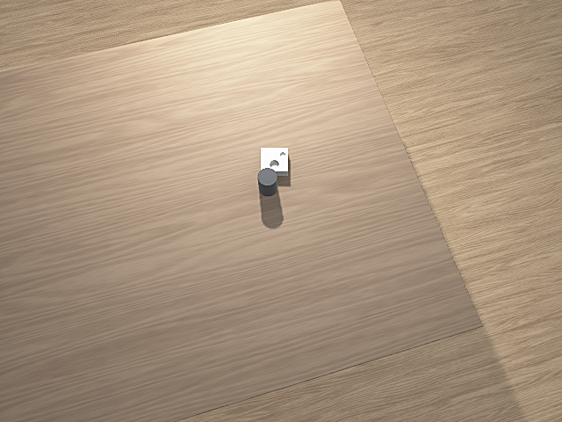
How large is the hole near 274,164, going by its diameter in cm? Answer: 2.5 cm
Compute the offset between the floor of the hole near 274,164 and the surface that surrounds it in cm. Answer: 1.1 cm
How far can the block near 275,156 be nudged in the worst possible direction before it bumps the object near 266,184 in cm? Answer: 1.0 cm
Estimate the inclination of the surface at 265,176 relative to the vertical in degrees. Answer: 90°
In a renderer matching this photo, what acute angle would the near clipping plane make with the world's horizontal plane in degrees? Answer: 21°
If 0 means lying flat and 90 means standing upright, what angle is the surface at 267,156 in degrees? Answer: 1°
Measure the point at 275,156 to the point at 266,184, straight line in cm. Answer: 11.2 cm
